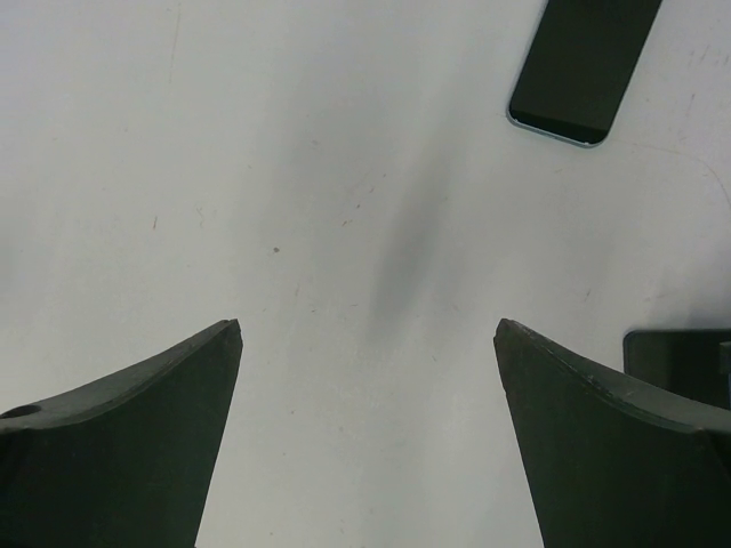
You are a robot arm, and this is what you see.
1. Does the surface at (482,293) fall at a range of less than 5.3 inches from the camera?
no
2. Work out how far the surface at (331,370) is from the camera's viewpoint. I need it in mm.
337 millimetres
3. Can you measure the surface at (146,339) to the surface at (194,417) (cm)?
28.6 centimetres
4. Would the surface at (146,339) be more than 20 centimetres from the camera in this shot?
yes
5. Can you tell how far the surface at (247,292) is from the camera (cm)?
34.7 centimetres
